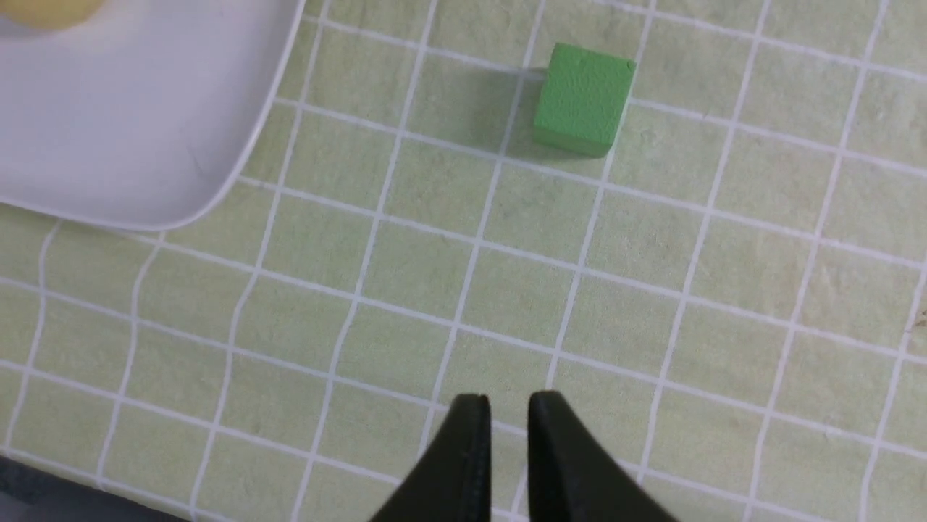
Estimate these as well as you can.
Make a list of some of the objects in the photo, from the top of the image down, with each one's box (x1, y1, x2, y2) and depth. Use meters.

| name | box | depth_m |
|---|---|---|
| white plate | [0, 0, 305, 230] | 0.315 |
| green block | [533, 43, 636, 157] | 0.271 |

